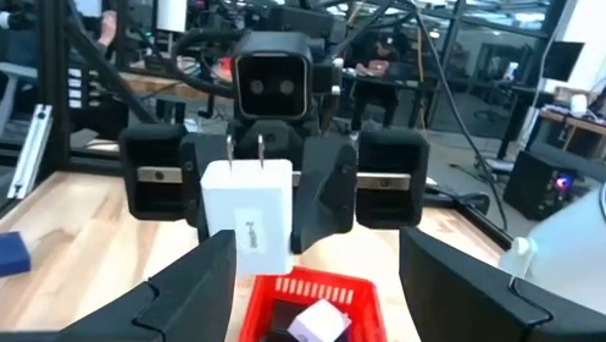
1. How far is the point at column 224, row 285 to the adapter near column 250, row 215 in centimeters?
7 cm
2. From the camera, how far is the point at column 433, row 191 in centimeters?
81 cm
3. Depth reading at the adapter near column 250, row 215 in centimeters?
16 cm
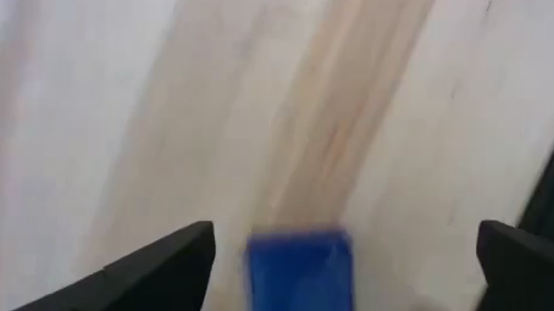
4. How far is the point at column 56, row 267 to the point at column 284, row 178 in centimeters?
8 cm
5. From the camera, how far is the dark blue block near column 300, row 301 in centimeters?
13 cm
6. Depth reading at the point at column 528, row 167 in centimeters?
14 cm
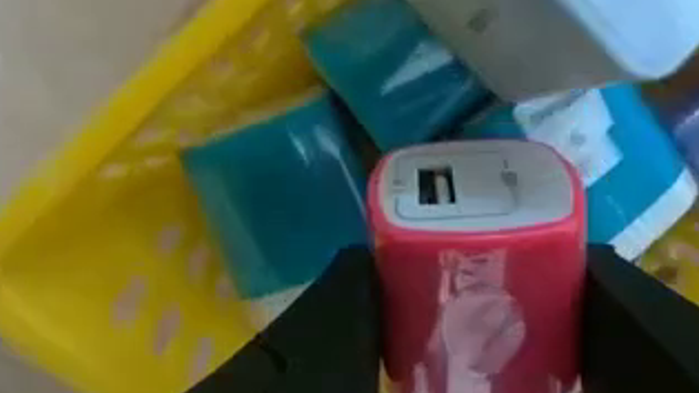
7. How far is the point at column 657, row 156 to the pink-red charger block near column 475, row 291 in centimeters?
5 cm
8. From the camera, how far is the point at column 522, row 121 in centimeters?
11 cm
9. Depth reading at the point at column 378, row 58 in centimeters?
11 cm
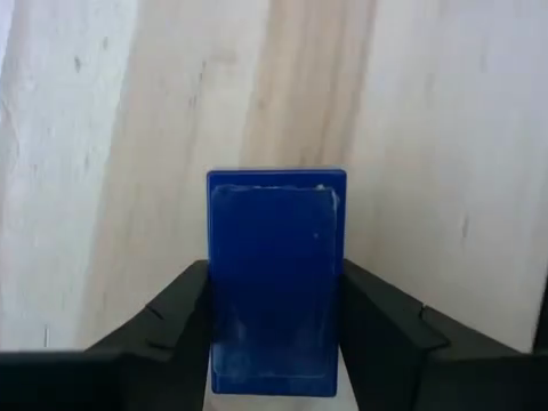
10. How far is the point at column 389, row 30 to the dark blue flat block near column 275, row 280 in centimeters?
8 cm
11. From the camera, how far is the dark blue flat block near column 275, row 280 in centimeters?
9 cm
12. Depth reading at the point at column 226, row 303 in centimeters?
9 cm
